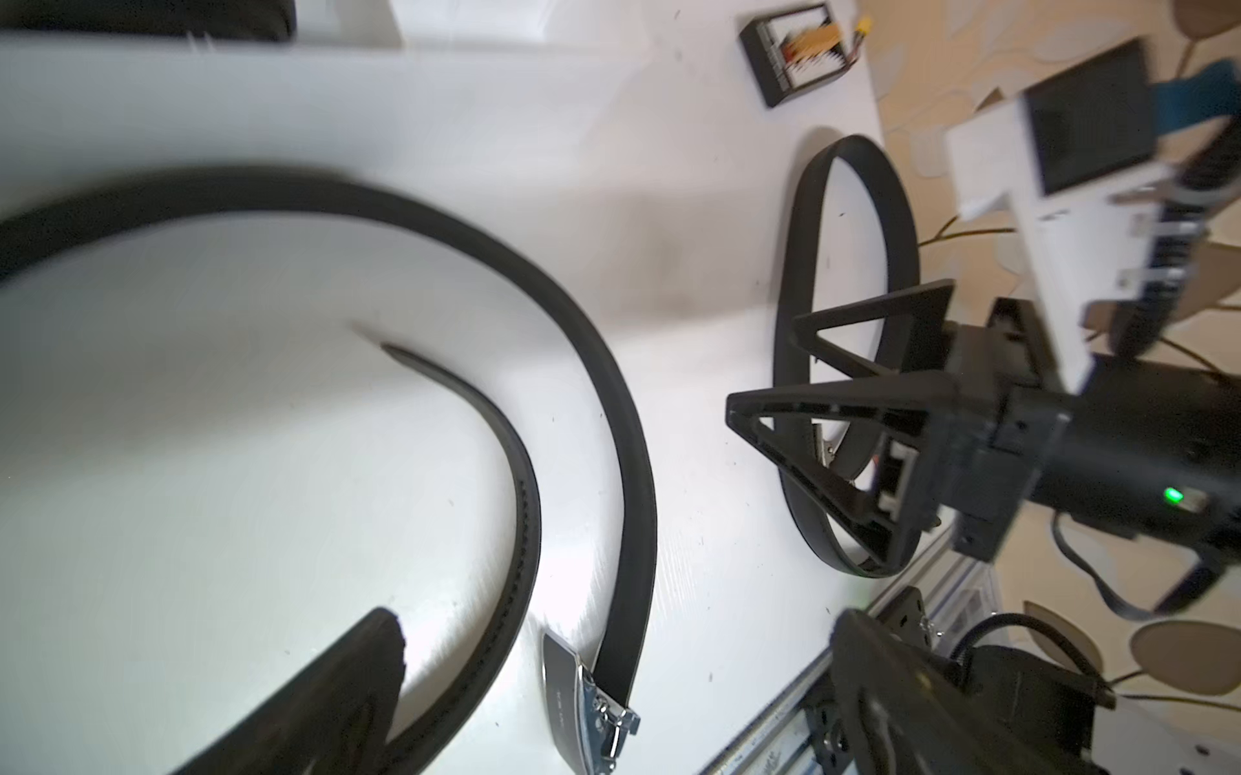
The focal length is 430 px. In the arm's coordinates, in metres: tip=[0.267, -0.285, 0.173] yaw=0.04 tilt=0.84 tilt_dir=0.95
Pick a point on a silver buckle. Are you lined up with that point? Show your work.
Silver buckle: at (592, 722)
Spot straight below the gripper: (448, 534)
Offset right in the image ≈ 0.075 m
Offset up in the image ≈ -0.096 m
Image right, in the arm's axes = (cos(yaw), sin(yaw)) = (cos(0.04), sin(0.04)) = (0.999, 0.040)
Image up, in the arm's axes = (-sin(yaw), cos(yaw)) = (-0.040, 0.999)
Move = offset right · image right + offset up · image up = 0.075 · (0.999, 0.040) + (-0.096) · (-0.040, 0.999) = (0.079, -0.093) m
New position = tip + move = (0.267, -0.285) + (0.079, -0.093) = (0.346, -0.378) m
Length of the move = √(0.079² + (-0.093)²) = 0.122 m
Lined up (within 0.02 m)? 0.122 ≥ 0.02, so no
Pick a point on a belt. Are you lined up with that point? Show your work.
Belt: at (127, 205)
Spot straight below the gripper: (448, 534)
Offset right in the image ≈ -0.130 m
Offset up in the image ≈ 0.128 m
Image right, in the arm's axes = (cos(yaw), sin(yaw)) = (cos(0.04), sin(0.04)) = (0.999, 0.040)
Image up, in the arm's axes = (-sin(yaw), cos(yaw)) = (-0.040, 0.999)
Move = offset right · image right + offset up · image up = -0.130 · (0.999, 0.040) + 0.128 · (-0.040, 0.999) = (-0.135, 0.123) m
New position = tip + move = (0.267, -0.285) + (-0.135, 0.123) = (0.132, -0.162) m
Length of the move = √((-0.135)² + 0.123²) = 0.183 m
Lined up (within 0.02 m)? 0.183 ≥ 0.02, so no
